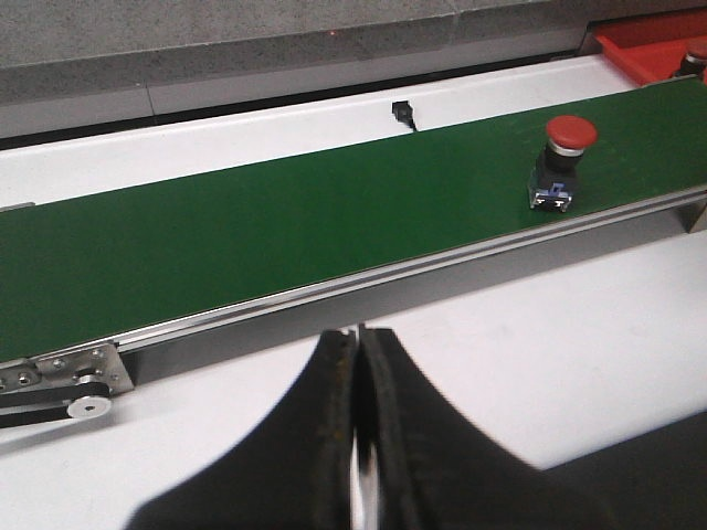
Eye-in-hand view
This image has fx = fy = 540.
What's the range from the camera to the spot at pixel <620, 234>? Report lengths in millimeters. Digits only.
542
Give the depth of the spot at pixel <425, 329> relative to the camera. Report lengths in millimeters. Digits only.
463
Judging from the image, how far is the spot at pixel <425, 329> from the spot at pixel <470, 235>? Report lengths in millimeters. Digits only.
89
quick check: the spot at pixel <403, 83> or the spot at pixel <632, 421> closer to cam?
spot at pixel <632, 421>
Estimate how far from the lens the spot at pixel <171, 281> is. Report lengths in millimeters. Digits only.
403
